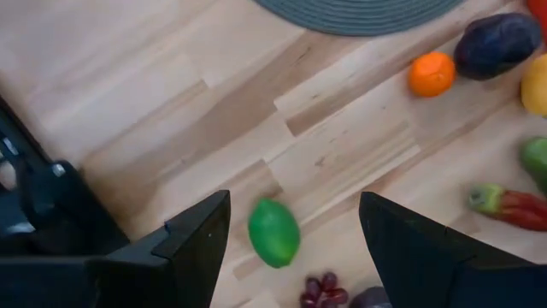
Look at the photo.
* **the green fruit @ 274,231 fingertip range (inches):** 6.4
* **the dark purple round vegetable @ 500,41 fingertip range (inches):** 10.3
